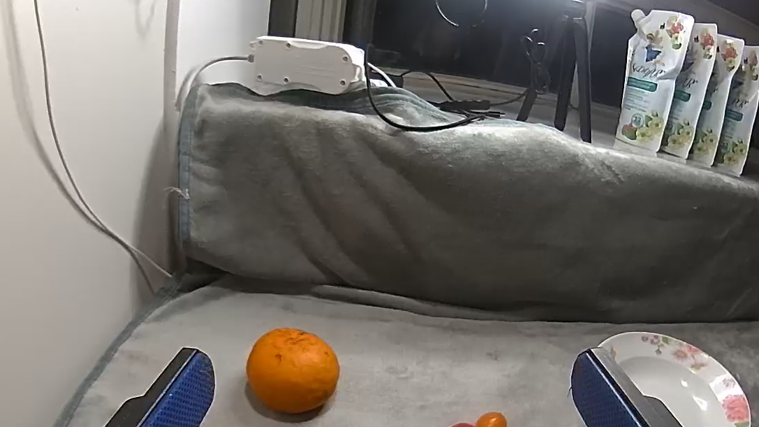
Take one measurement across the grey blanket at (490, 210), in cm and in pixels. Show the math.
True size ≈ 20.2 cm
Edges: (477, 308), (503, 119)
Size in the image = √((503 − 477)² + (308 − 119)²) = 191 px
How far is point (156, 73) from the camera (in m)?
0.367
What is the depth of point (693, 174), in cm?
40.6
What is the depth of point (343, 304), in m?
0.454
